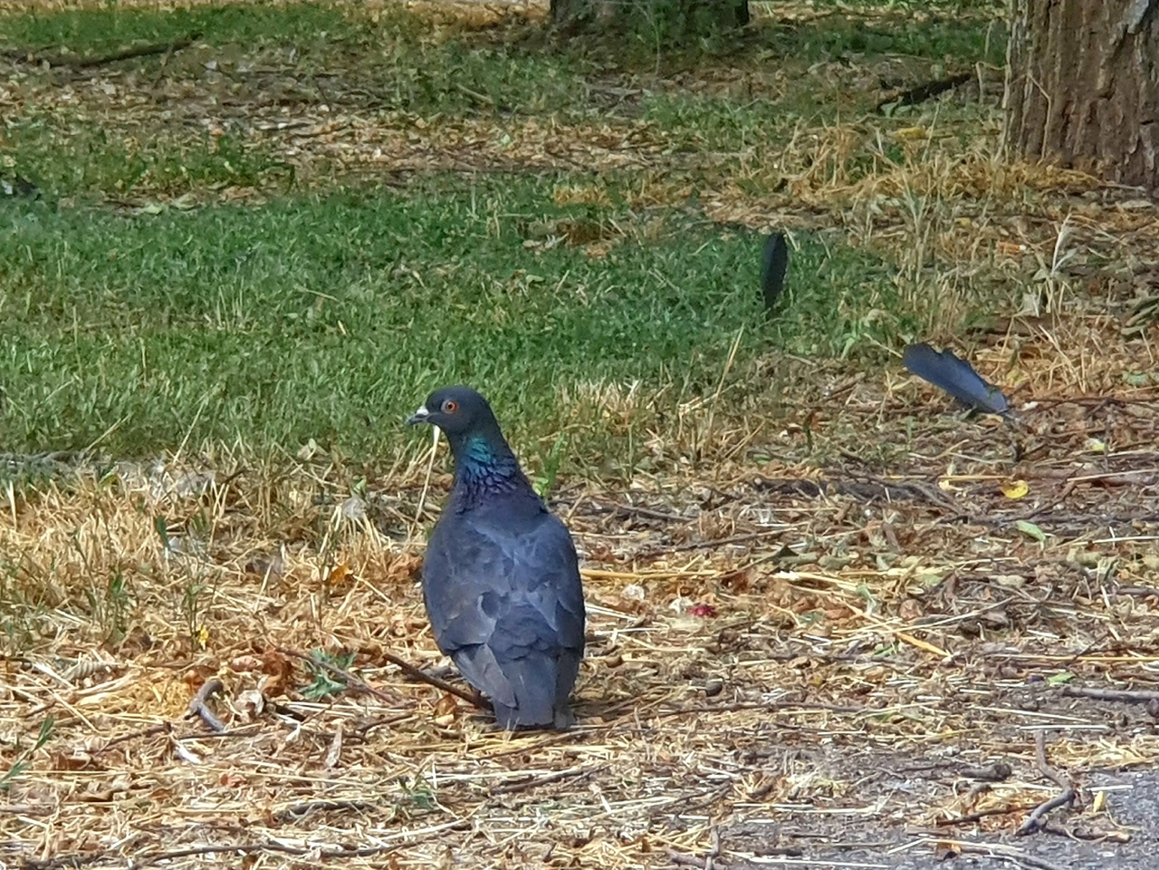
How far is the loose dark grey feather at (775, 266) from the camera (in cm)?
763.3
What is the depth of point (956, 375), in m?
6.703
